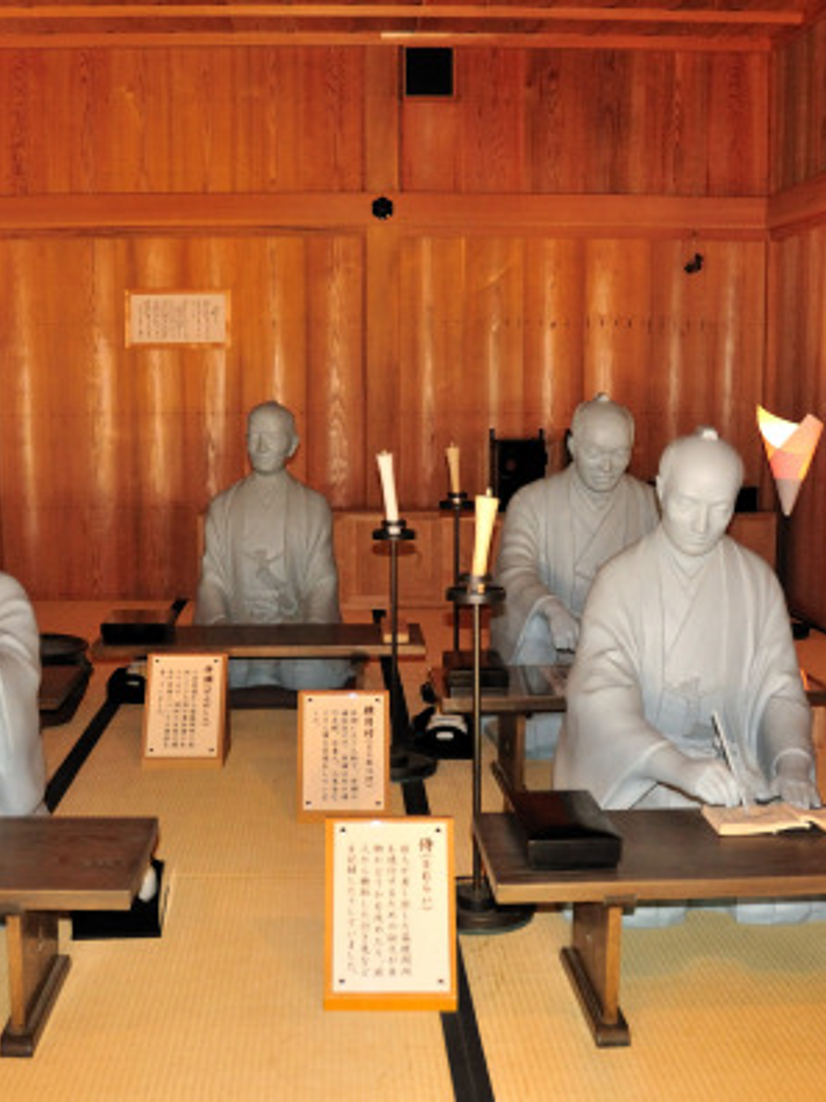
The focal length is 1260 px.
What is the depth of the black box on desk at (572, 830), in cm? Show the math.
Opposite edges: (517, 833), (619, 833)
Physical size: about 22.2 cm
Size in the image = 619 - 517 = 102 px
Distance = focal length * physical size / size in the image = 1260 * 22.2 / 102 = 274.2 cm
